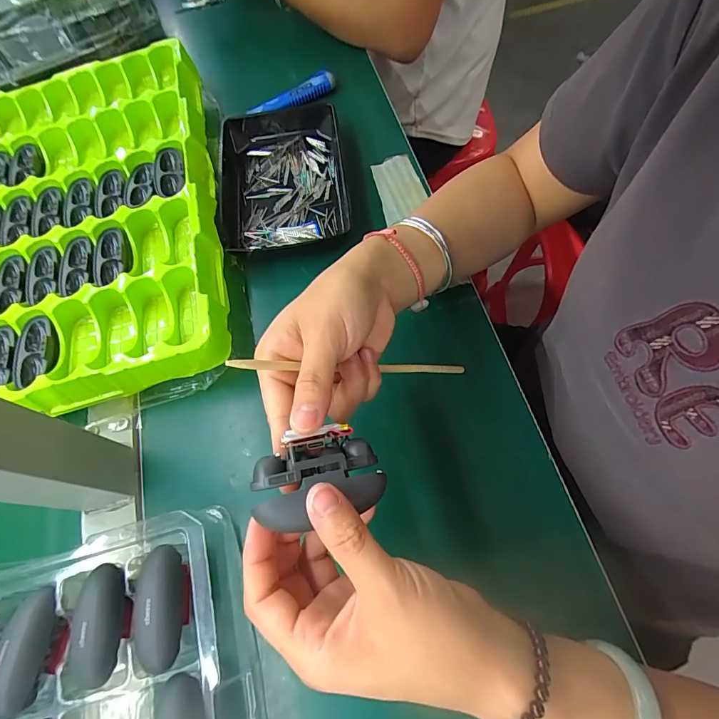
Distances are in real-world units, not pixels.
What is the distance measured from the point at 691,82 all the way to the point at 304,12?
0.500 meters

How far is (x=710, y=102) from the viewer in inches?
7.46

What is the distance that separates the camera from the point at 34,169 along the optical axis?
423 mm

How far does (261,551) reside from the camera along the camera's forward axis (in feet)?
0.645

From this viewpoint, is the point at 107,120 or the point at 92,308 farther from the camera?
the point at 107,120

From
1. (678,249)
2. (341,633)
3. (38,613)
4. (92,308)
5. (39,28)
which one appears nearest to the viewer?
(341,633)

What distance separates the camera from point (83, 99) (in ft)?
1.589

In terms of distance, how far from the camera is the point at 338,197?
41.8cm

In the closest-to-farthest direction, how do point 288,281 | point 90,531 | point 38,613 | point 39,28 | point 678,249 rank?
point 678,249 → point 38,613 → point 90,531 → point 288,281 → point 39,28

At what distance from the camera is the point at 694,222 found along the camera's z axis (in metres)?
0.197

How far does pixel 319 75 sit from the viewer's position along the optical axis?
466 mm

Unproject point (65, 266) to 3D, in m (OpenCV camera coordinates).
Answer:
(-0.256, -0.080, 0.358)

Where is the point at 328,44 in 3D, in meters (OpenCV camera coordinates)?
(-0.040, -0.407, 0.539)

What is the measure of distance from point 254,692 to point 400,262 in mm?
284

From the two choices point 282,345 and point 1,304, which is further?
point 1,304

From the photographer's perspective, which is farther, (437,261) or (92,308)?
(92,308)

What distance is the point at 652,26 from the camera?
0.224m

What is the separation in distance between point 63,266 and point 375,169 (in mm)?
304

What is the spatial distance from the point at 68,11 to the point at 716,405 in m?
0.725

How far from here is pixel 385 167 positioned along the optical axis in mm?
427

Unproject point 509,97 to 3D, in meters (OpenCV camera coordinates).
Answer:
(0.551, -0.959, 1.533)

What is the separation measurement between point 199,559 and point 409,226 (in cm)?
26.1
